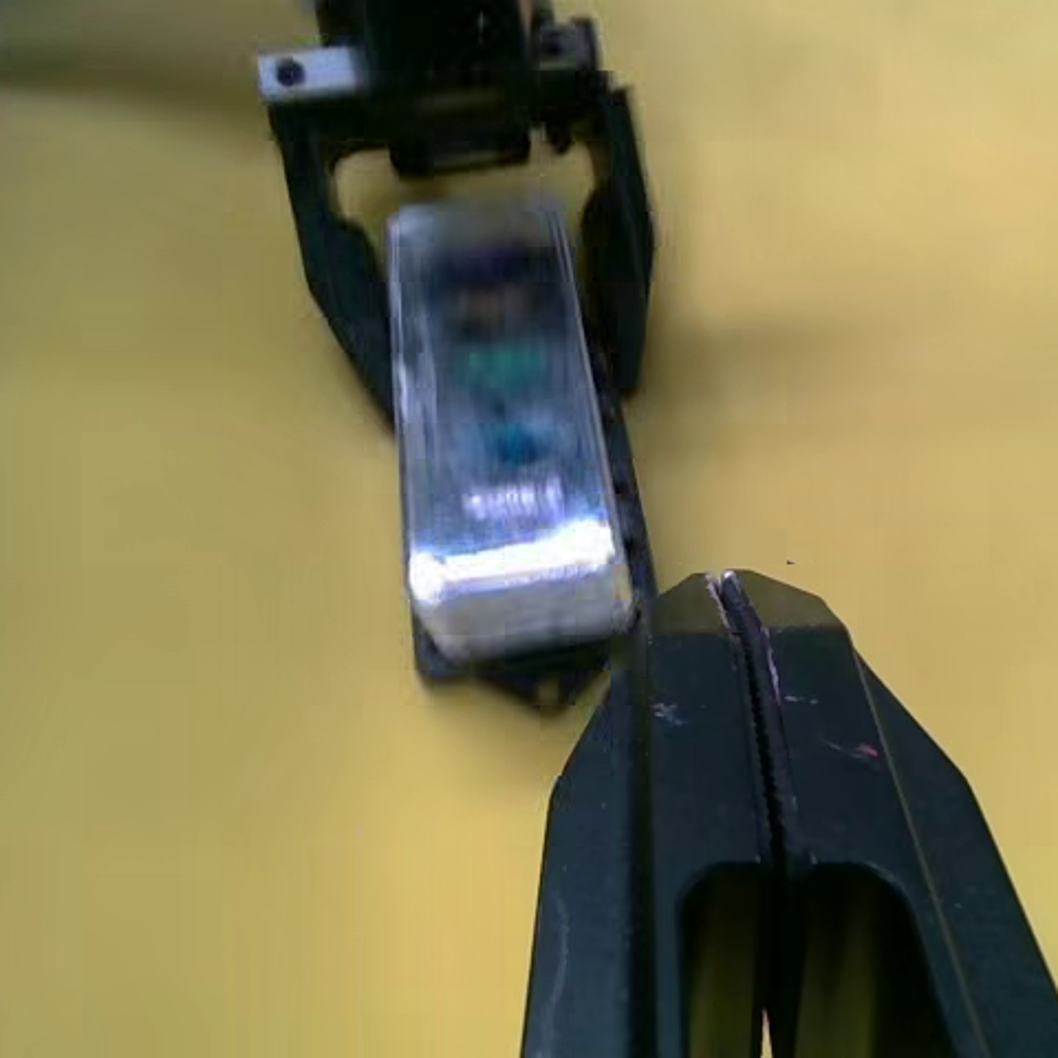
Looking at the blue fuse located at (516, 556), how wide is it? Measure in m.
0.039

